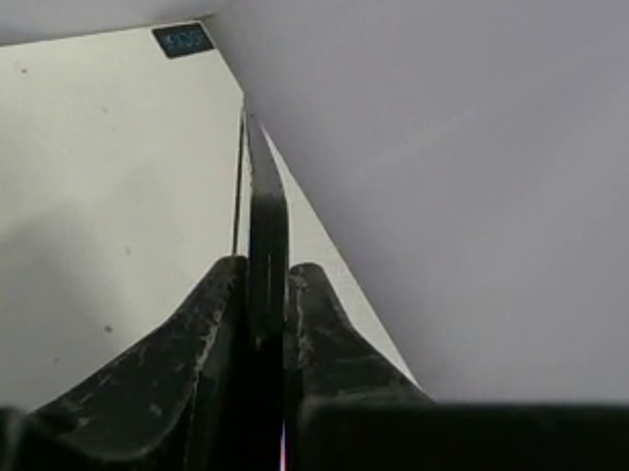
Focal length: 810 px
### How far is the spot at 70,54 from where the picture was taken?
65.1 centimetres

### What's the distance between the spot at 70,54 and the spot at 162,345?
60.2 centimetres

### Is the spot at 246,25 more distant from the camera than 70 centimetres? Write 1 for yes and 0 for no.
1

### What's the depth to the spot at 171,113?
74.2 centimetres

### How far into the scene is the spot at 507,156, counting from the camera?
87.1 centimetres

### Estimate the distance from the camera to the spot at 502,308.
92.7 centimetres

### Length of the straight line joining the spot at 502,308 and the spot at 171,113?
44.0 centimetres

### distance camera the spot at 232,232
74.6 centimetres

